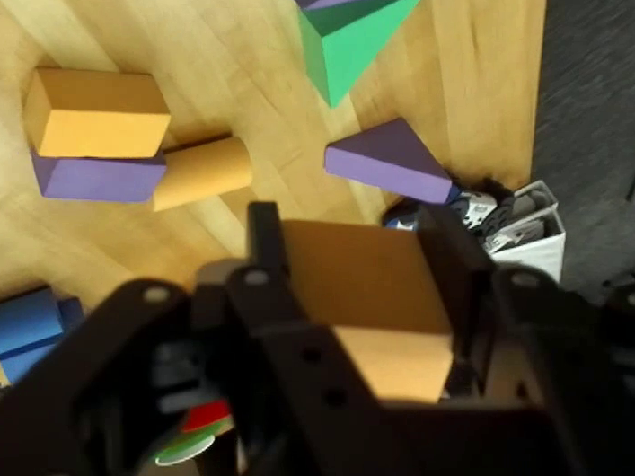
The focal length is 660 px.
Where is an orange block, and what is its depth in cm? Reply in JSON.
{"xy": [96, 116], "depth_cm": 38.2}
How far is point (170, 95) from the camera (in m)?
0.447
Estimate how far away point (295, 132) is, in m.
0.540
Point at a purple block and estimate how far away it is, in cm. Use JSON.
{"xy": [383, 158], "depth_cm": 55.6}
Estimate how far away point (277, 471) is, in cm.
8.2
